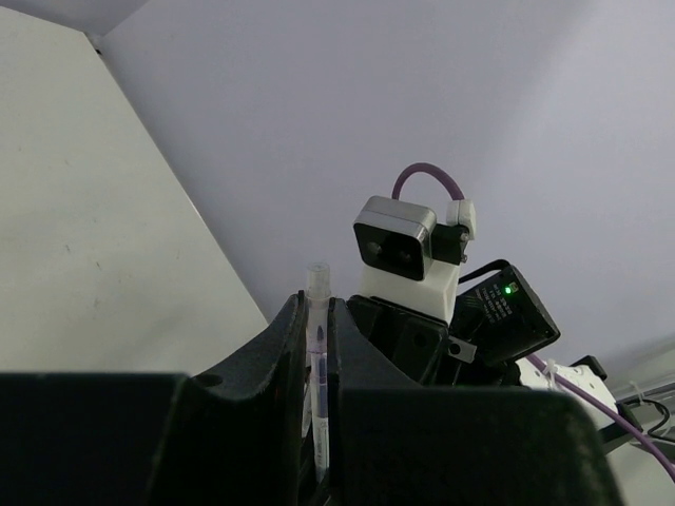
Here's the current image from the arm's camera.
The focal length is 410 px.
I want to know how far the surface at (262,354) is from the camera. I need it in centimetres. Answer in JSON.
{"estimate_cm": 9.0}
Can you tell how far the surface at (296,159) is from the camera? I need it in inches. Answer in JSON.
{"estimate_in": 28.8}
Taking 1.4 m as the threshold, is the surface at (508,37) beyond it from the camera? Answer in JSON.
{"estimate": false}
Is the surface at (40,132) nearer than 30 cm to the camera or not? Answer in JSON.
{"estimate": false}
